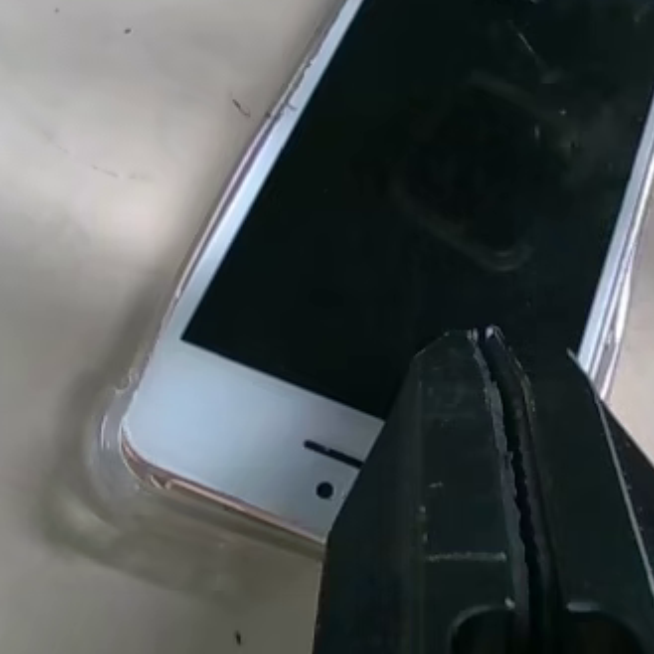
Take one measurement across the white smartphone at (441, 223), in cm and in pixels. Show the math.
Real size ≈ 6.2 cm
Endpoints: (253, 145), (626, 299)
Size in pixels = √((626 - 253)² + (299 - 145)²) = 404 px
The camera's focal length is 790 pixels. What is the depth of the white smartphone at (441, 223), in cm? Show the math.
Depth = focal length · real size / size in pixels = 790 · 6.2 / 404 = 12.1 cm
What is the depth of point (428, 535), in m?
0.06
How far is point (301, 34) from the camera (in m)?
0.13
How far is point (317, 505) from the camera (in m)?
0.10
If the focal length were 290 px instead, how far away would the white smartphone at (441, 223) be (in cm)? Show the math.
Depth = focal length · real size / size in pixels = 290 · 6.2 / 404 = 4.5 cm
